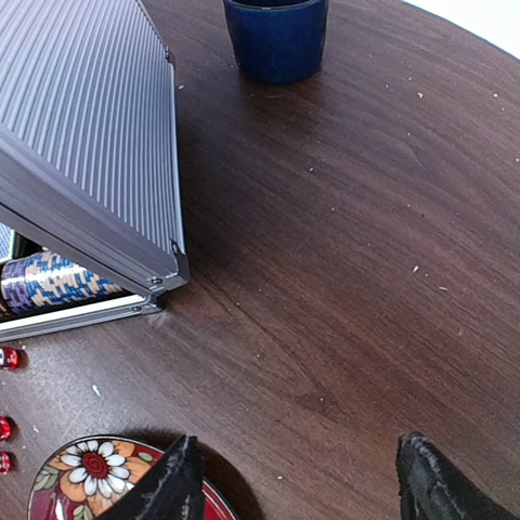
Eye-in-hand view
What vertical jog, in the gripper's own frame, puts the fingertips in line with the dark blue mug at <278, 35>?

Go 146 millimetres up.

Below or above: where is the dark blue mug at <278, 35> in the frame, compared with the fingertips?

In the frame, the dark blue mug at <278, 35> is above the fingertips.

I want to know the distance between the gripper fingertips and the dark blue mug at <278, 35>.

Looks like 279 millimetres.

